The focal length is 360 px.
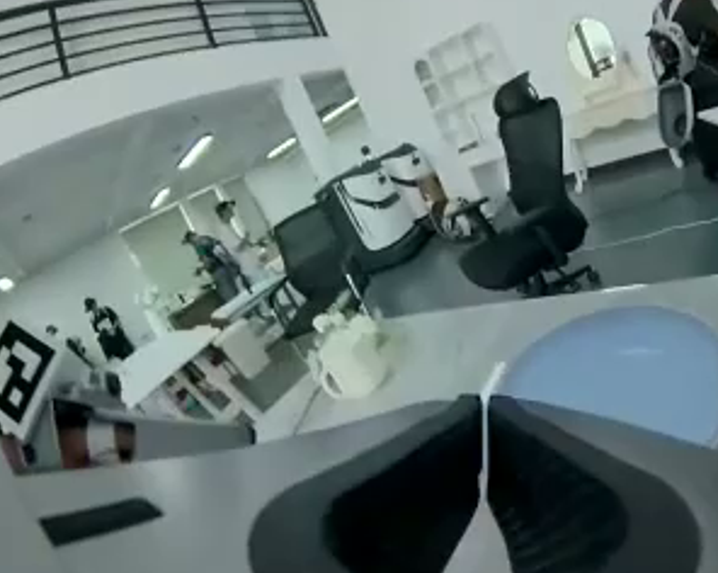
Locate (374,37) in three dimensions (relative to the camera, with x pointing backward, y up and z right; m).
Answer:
(-3.697, 2.820, 0.020)

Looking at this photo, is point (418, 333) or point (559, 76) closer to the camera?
point (418, 333)

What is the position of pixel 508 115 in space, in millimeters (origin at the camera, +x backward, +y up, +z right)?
(-1533, 826, 686)

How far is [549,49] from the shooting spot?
2628 millimetres

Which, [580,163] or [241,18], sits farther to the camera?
[241,18]

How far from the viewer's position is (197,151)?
203.91 inches

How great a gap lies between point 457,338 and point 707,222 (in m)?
2.089

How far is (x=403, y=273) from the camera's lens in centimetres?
345.1

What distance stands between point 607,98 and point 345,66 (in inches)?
124.43

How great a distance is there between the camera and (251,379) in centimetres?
314.4

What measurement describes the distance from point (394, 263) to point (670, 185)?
2628 millimetres

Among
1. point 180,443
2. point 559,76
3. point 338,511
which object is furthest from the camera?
point 559,76

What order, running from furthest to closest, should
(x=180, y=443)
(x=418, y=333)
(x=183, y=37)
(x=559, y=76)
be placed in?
1. (x=183, y=37)
2. (x=559, y=76)
3. (x=418, y=333)
4. (x=180, y=443)

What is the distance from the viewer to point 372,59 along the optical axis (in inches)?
151.57

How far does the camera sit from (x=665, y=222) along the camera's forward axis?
5.816 ft

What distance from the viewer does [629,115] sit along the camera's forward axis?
7.398 feet

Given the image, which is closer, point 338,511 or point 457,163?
point 338,511

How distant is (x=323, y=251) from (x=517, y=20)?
281.5 centimetres

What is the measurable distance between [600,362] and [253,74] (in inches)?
171.22

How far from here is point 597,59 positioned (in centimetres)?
239.5

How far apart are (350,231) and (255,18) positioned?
2985 millimetres

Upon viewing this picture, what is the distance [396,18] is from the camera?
3.412m

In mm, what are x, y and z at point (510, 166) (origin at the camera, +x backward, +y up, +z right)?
(-1653, 598, 739)
